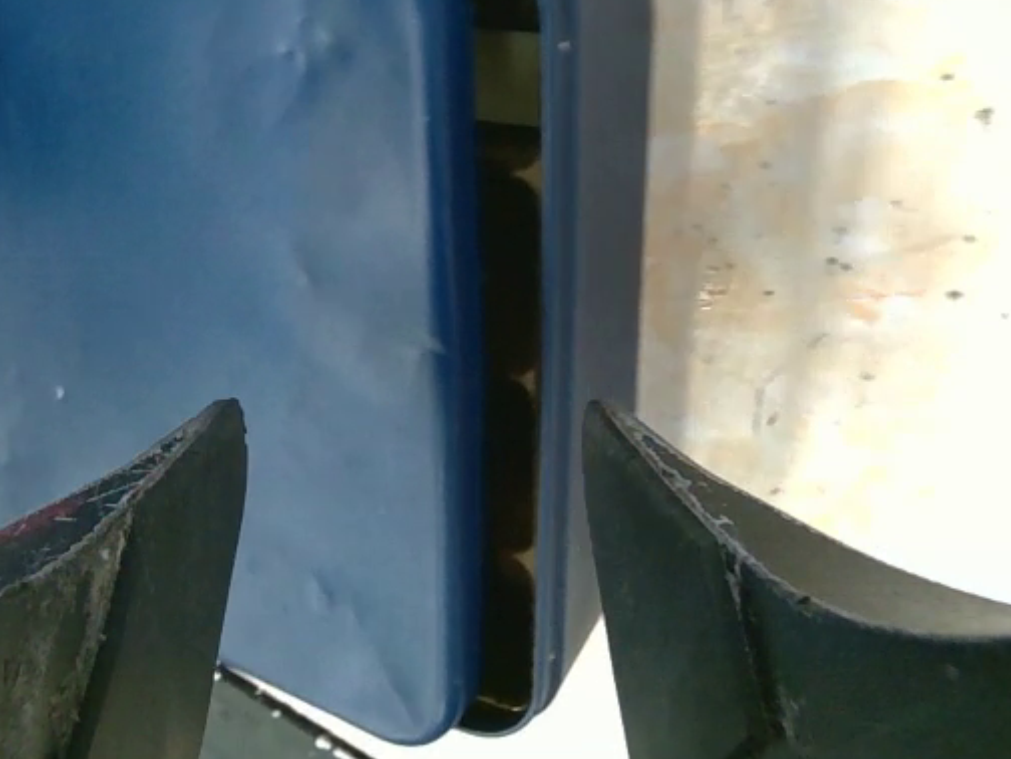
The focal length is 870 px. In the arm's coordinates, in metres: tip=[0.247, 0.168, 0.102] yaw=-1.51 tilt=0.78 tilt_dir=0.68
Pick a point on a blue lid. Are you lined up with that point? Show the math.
Blue lid: pixel (185, 77)
Going straight down, the gripper lands at: (478, 373)
Error right in the image ≈ -0.069 m
Error up in the image ≈ 0.055 m
Image right, in the arm's axes = (cos(yaw), sin(yaw)) = (cos(-1.51), sin(-1.51)) = (0.061, -0.998)
Image up, in the arm's axes = (-sin(yaw), cos(yaw)) = (0.998, 0.061)
Move = error right × image right + error up × image up = -0.069 × (0.061, -0.998) + 0.055 × (0.998, 0.061) = (0.051, 0.072) m
New position = tip + move = (0.247, 0.168) + (0.051, 0.072) = (0.298, 0.240) m
Distance to move = √(0.051² + 0.072²) = 0.088 m
Lined up (within 0.02 m)? 0.088 ≥ 0.02, so no
